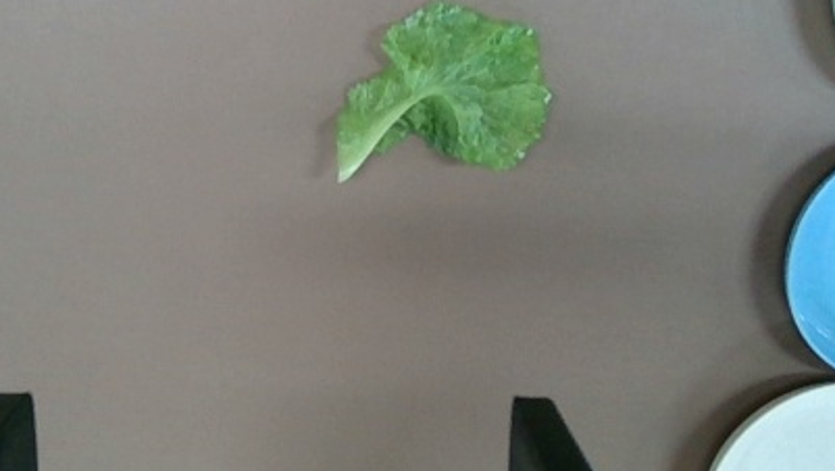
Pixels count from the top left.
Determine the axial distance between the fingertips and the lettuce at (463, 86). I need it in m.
0.428 m more.
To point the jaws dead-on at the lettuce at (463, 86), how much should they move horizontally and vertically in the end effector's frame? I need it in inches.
The in-plane displacement from the gripper axis to the lettuce at (463, 86) amounts to 4.4 in to the right and 2.5 in up.
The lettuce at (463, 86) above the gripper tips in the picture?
Yes.
